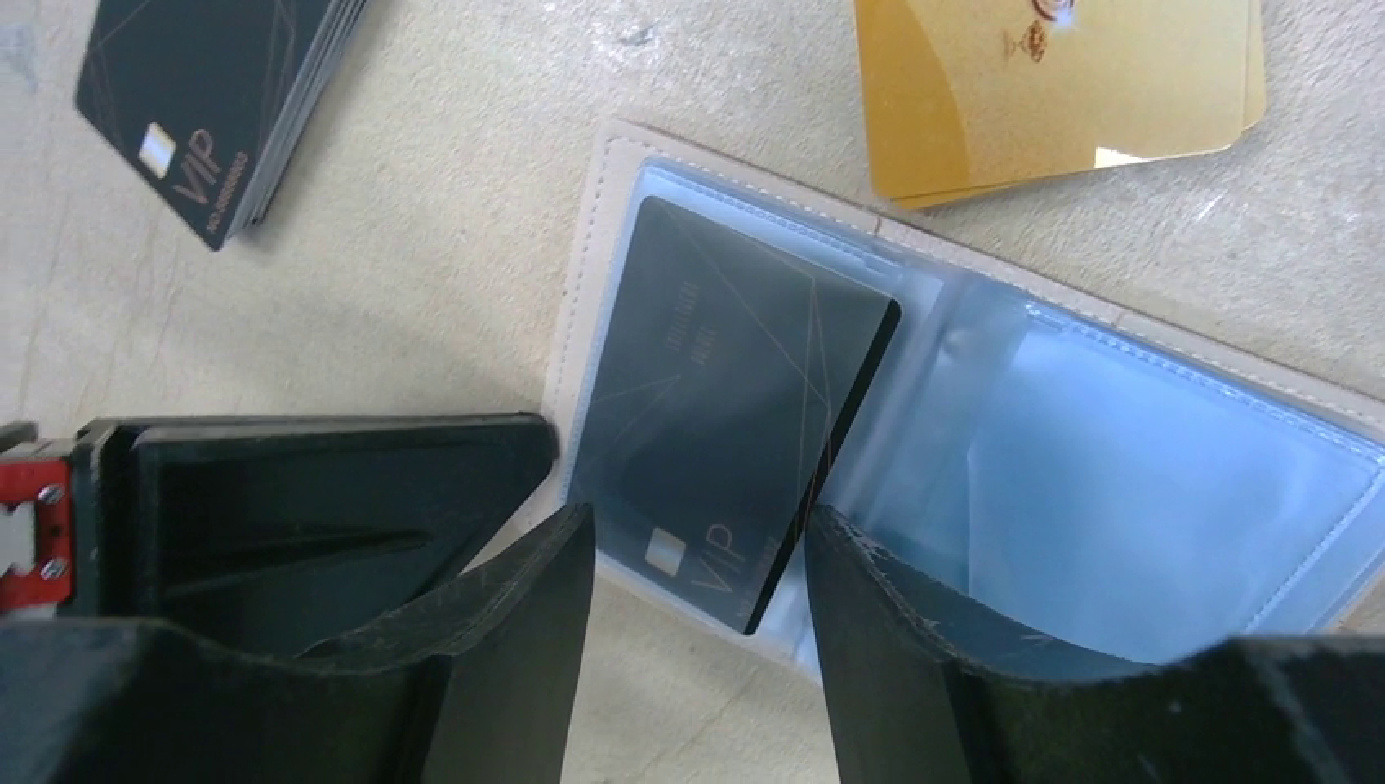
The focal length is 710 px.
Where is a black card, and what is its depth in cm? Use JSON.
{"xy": [747, 335], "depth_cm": 13.8}
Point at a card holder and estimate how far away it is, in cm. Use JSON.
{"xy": [1122, 477], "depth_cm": 13.0}
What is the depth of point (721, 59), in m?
0.134
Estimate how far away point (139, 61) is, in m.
0.167
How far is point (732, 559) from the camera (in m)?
0.156
